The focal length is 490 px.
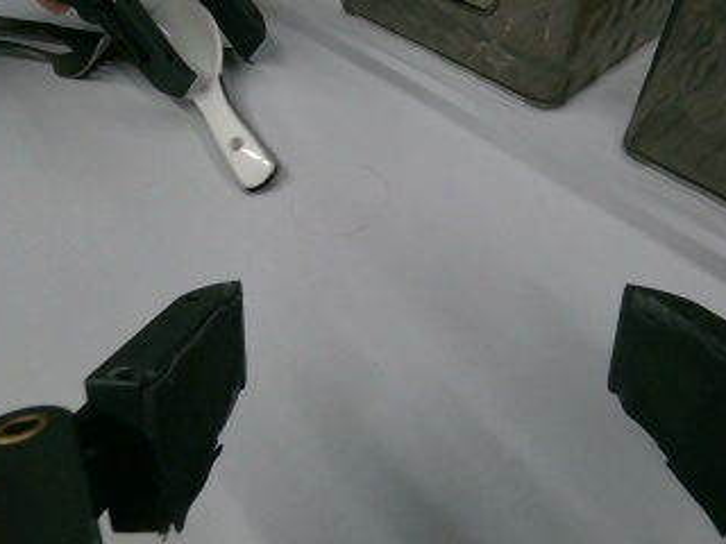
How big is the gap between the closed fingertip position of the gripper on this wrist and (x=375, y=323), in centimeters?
4.8

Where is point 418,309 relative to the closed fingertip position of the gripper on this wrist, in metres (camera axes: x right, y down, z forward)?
(0.006, 0.005, 0.047)

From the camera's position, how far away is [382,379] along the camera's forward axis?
0.146 metres

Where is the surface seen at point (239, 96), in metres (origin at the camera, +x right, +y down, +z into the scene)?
(-0.061, -0.087, 0.245)

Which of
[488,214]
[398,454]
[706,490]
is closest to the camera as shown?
[706,490]

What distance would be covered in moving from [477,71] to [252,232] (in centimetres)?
13.0

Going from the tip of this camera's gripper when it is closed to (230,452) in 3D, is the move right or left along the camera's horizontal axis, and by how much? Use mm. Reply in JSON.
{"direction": "left", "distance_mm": 49}

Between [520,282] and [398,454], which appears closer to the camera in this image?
[398,454]

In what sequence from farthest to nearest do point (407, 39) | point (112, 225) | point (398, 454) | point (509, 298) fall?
point (407, 39)
point (112, 225)
point (509, 298)
point (398, 454)

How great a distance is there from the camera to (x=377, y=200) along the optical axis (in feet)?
0.625

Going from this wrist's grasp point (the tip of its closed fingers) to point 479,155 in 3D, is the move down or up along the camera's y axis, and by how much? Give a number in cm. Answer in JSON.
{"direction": "up", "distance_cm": 5.4}

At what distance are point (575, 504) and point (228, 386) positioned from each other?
9.0 cm

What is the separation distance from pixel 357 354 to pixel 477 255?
0.054m

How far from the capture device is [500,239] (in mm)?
172

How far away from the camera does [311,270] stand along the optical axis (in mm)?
174

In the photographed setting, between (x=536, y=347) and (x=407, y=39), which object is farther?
(x=407, y=39)

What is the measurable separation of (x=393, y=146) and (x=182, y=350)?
156 millimetres

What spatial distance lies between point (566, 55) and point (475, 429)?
15.0 cm

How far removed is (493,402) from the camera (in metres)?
0.137

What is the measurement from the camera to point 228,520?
12.8cm

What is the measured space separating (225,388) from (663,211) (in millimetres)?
159

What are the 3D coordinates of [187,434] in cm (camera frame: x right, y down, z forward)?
(-2.5, 2.3, 7.2)

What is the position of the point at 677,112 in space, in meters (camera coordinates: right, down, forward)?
(0.109, -0.055, 0.166)

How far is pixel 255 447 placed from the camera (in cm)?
13.9

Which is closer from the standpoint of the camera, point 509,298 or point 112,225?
point 509,298

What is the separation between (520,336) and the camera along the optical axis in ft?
0.487

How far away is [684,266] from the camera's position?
155 mm
